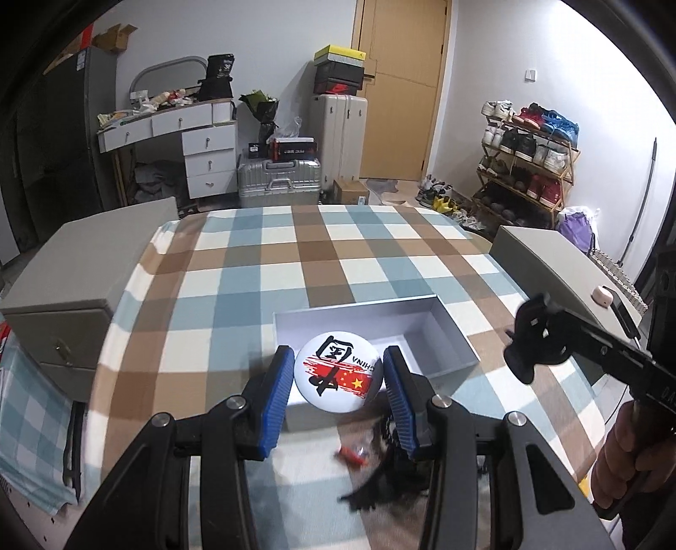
Roughly how far is pixel column 282, row 210 from pixel column 214, row 105 in the actual scene? Roughly is fine. Don't use digits. one hundred twenty-one centimetres
Roughly how far is pixel column 472, row 204 from pixel column 382, row 202 in the actual scene? Roughly is fine. Don't use digits. seventy-two centimetres
Roughly how far is pixel column 200, row 116 from pixel column 293, row 253 in the actual scene? Roughly is fine. Don't use digits. one hundred thirty-seven centimetres
Give me the range from the camera to pixel column 214, row 105. Roughly is fine. Don't use digits. one hundred eleven centimetres
